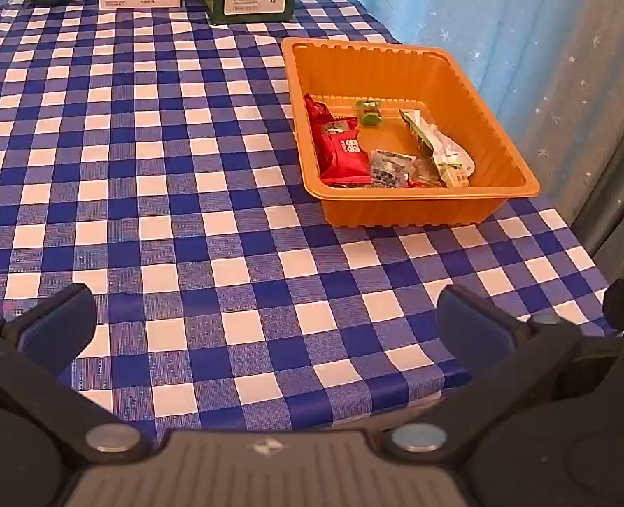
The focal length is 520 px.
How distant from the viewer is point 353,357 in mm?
379

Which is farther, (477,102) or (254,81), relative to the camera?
(254,81)

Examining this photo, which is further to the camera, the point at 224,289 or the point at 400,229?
the point at 400,229

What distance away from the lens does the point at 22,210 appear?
0.42 meters

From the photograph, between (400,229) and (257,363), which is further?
(400,229)

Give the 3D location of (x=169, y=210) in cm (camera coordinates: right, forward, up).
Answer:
(-12.6, 45.0, 3.6)

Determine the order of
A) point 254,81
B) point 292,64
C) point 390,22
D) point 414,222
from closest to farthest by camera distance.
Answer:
point 414,222 → point 292,64 → point 254,81 → point 390,22

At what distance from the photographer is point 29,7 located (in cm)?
68.7

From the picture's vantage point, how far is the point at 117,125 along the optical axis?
51.7 centimetres

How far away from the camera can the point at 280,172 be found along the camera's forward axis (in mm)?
508

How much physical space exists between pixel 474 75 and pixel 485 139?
719 millimetres

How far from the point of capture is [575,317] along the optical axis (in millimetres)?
426

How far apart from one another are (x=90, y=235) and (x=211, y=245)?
4.11 inches

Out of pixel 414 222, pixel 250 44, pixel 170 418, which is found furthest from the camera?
pixel 250 44

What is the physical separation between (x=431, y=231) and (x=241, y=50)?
0.37 m

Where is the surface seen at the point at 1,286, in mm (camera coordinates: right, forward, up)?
(-244, 364, -35)

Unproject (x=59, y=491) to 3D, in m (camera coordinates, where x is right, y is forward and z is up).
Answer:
(-0.028, 0.052, -0.029)

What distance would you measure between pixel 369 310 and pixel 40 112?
1.351 feet

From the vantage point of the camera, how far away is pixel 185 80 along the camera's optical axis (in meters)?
0.59

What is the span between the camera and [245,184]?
19.20 inches

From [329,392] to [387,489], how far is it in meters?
0.29

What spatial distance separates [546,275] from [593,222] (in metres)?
1.17

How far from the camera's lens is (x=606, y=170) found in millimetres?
1345
